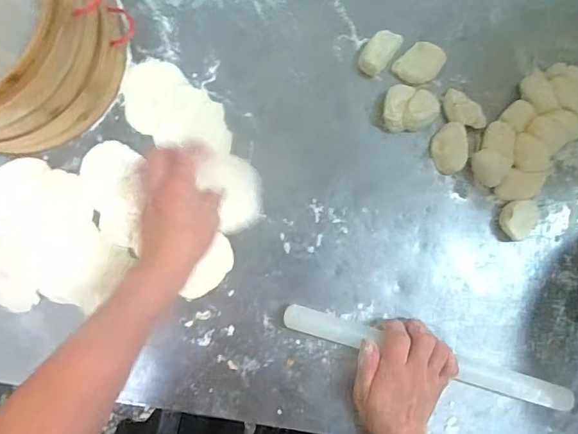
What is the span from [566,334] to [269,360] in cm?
33.3

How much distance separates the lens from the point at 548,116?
0.443 metres

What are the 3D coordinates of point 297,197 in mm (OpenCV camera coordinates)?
(10, -22, 480)

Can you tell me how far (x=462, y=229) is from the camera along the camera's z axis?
18.79 inches

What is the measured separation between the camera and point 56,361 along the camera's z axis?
0.321 metres

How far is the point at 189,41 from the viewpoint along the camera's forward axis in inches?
18.96

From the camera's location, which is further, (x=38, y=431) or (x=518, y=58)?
(x=518, y=58)

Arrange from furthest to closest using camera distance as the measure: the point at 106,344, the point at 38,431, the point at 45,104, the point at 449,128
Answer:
the point at 449,128 → the point at 45,104 → the point at 106,344 → the point at 38,431

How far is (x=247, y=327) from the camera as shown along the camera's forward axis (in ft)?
1.572

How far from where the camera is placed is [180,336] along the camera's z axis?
47.7cm

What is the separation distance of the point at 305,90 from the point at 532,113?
24.5 cm

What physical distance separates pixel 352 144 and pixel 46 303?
374mm

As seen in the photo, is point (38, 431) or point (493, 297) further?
point (493, 297)

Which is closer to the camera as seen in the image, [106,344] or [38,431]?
[38,431]

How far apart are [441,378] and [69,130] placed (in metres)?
0.457

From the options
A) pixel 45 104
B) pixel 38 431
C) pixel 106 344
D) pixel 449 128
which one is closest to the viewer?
pixel 38 431

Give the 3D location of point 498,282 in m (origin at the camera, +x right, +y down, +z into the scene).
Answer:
(0.234, 0.073, 0.472)

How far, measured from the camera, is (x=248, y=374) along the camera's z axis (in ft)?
1.565

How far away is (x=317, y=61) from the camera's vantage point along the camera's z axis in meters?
0.475

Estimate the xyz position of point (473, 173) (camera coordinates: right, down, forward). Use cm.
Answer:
(20.5, -4.9, 46.9)

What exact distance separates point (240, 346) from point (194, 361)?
5.2 cm

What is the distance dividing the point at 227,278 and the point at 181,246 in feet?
0.381

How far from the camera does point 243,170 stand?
482 millimetres
